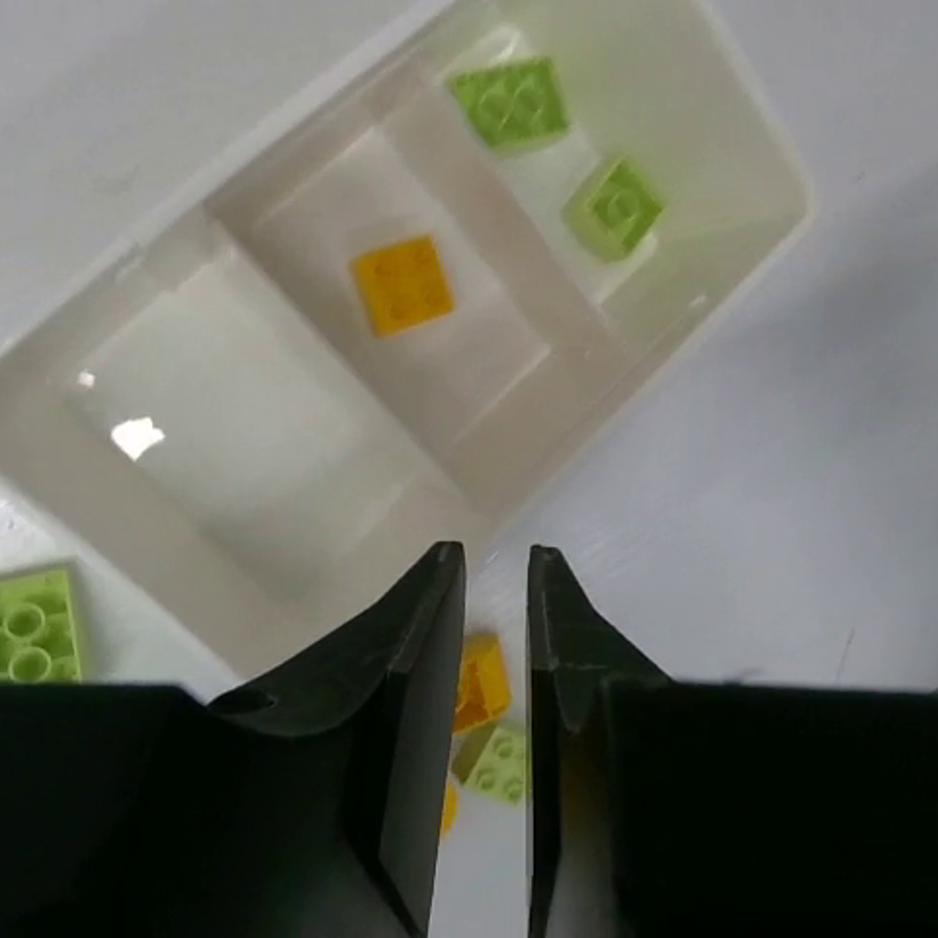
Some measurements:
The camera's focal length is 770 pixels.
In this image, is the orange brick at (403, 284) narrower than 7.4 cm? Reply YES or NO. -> YES
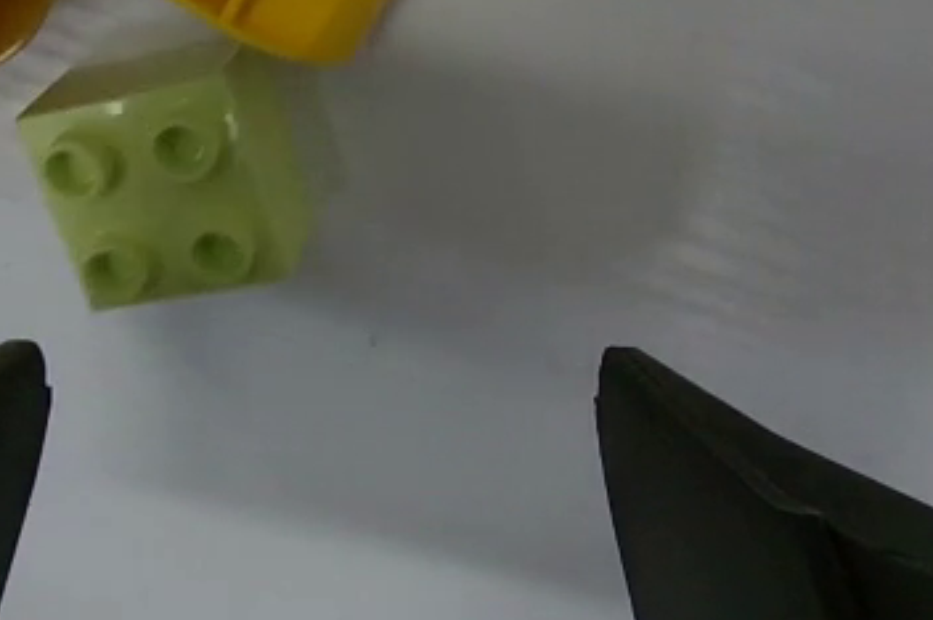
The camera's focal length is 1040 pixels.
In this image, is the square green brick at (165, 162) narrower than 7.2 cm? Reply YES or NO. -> YES
